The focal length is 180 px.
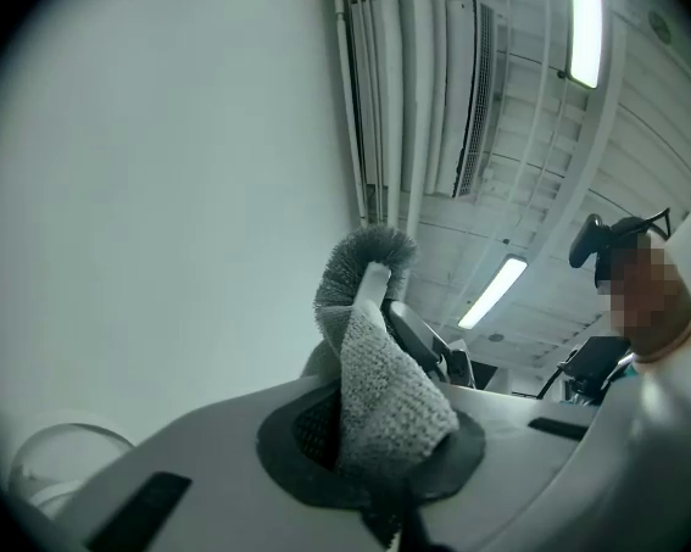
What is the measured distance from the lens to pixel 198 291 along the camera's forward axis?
53.8 cm

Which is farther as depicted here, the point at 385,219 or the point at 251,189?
the point at 385,219

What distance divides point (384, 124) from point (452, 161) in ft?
1.64

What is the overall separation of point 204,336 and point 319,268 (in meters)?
0.82

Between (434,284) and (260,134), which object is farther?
(434,284)

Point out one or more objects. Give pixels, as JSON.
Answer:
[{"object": "grey knitted cloth", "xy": [386, 396]}]

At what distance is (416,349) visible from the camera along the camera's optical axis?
0.527 ft

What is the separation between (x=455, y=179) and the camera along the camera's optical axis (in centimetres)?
102.7

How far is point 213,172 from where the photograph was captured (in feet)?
1.59

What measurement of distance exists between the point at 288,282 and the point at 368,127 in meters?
1.11

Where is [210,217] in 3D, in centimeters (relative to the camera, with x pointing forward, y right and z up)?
(52.4, -44.7, 19.3)

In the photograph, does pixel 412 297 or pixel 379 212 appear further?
pixel 412 297

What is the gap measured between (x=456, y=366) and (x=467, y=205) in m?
1.60

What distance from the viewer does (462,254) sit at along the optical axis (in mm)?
1647

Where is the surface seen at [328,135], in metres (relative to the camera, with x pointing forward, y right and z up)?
(0.930, -0.112, 0.822)

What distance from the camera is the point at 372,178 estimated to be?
1.27 m

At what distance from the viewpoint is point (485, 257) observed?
1533 millimetres

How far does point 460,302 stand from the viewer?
83.57 inches
